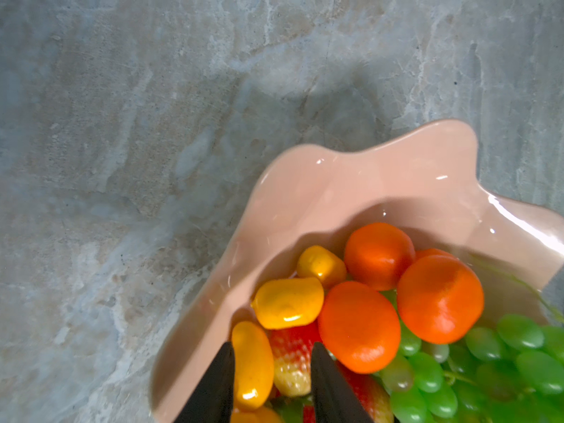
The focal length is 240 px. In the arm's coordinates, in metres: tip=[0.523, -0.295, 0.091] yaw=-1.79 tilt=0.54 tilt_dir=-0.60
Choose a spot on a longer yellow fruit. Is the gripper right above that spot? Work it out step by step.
Longer yellow fruit: at (288, 301)
Where the gripper would land: (259, 318)
Error right in the picture ≈ 0.016 m
Error up in the picture ≈ 0.009 m
Picture right, in the arm's axes = (cos(yaw), sin(yaw)) = (cos(-1.79), sin(-1.79)) = (-0.217, -0.976)
Picture up, in the arm's axes = (-sin(yaw), cos(yaw)) = (0.976, -0.217)
Move = error right · picture right + error up · picture up = 0.016 · (-0.217, -0.976) + 0.009 · (0.976, -0.217) = (0.005, -0.018) m
New position = tip + move = (0.523, -0.295) + (0.005, -0.018) = (0.528, -0.313) m
Length of the move = √(0.005² + (-0.018)²) = 0.019 m
Lined up (within 0.02 m)? 0.019 < 0.02, so yes
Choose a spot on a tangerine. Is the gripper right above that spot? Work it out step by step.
Tangerine: at (358, 322)
Where the gripper would land: (259, 318)
Error right in the picture ≈ 0.050 m
Error up in the picture ≈ 0.000 m
Picture right, in the arm's axes = (cos(yaw), sin(yaw)) = (cos(-1.79), sin(-1.79)) = (-0.217, -0.976)
Picture up, in the arm's axes = (-sin(yaw), cos(yaw)) = (0.976, -0.217)
Move = error right · picture right + error up · picture up = 0.050 · (-0.217, -0.976) + 0.000 · (0.976, -0.217) = (-0.011, -0.049) m
New position = tip + move = (0.523, -0.295) + (-0.011, -0.049) = (0.512, -0.344) m
Length of the move = √((-0.011)² + (-0.049)²) = 0.050 m
Lined up (within 0.02 m)? 0.050 ≥ 0.02, so no
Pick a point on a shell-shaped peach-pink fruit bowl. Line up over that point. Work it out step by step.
Shell-shaped peach-pink fruit bowl: at (408, 182)
Where the gripper would land: (259, 318)
Error right in the picture ≈ 0.093 m
Error up in the picture ≈ 0.071 m
Picture right, in the arm's axes = (cos(yaw), sin(yaw)) = (cos(-1.79), sin(-1.79)) = (-0.217, -0.976)
Picture up, in the arm's axes = (-sin(yaw), cos(yaw)) = (0.976, -0.217)
Move = error right · picture right + error up · picture up = 0.093 · (-0.217, -0.976) + 0.071 · (0.976, -0.217) = (0.049, -0.106) m
New position = tip + move = (0.523, -0.295) + (0.049, -0.106) = (0.572, -0.401) m
Length of the move = √(0.049² + (-0.106)²) = 0.117 m
Already lined up (within 0.02 m)? 0.117 ≥ 0.02, so no
